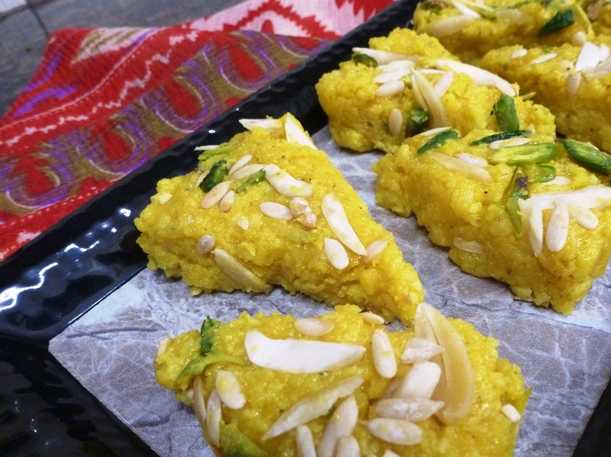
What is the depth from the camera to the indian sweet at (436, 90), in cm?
17.6
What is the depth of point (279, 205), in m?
0.13
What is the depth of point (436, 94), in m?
0.17
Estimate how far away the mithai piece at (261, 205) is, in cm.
13.9
